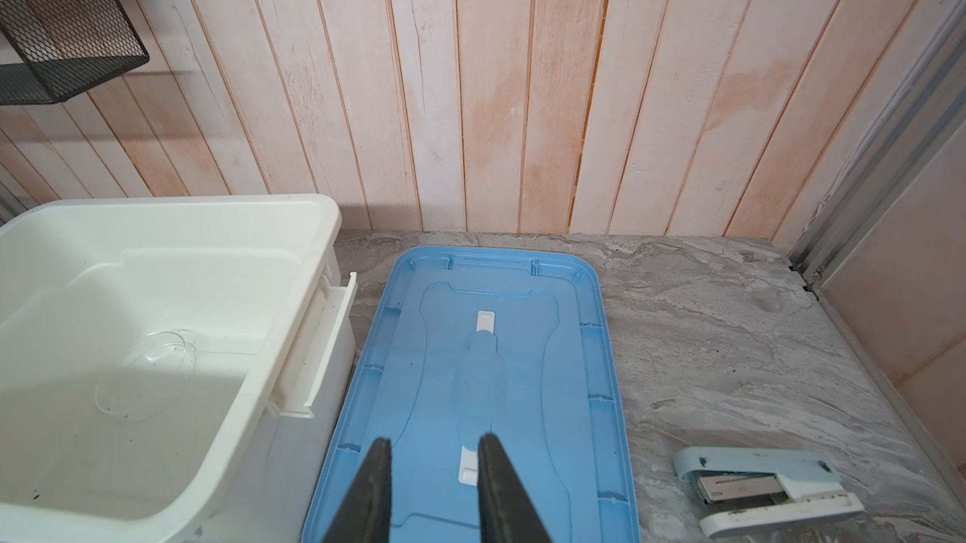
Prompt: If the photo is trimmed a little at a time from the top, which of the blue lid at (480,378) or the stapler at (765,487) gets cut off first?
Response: the blue lid

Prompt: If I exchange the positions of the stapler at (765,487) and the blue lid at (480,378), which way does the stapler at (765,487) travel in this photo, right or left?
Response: left

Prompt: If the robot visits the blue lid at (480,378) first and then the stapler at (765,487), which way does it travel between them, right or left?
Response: right

